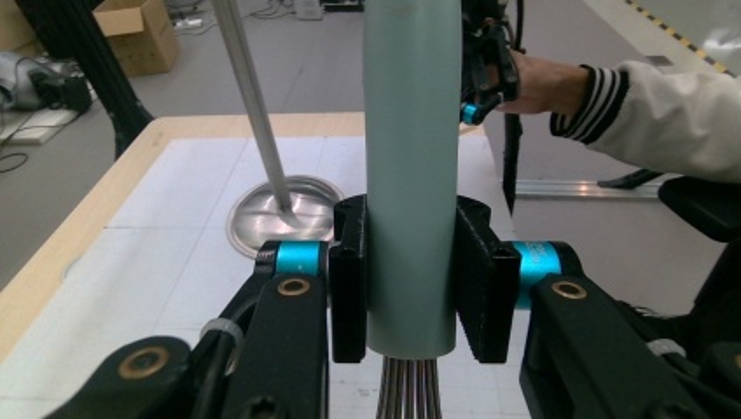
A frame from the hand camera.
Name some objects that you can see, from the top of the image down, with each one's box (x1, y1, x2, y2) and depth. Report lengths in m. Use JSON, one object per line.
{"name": "cardboard box", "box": [94, 0, 180, 77], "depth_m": 2.142}
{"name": "metal paper towel holder", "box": [213, 0, 343, 257], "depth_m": 0.469}

